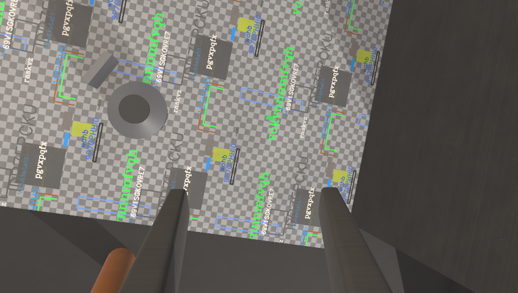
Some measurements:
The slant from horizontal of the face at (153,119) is 55 degrees.
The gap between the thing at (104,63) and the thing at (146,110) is 1.3 inches.
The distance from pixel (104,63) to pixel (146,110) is 4.4 inches.
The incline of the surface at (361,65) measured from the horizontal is 0 degrees.
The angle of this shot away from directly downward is 13 degrees.
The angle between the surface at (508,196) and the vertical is 0 degrees.
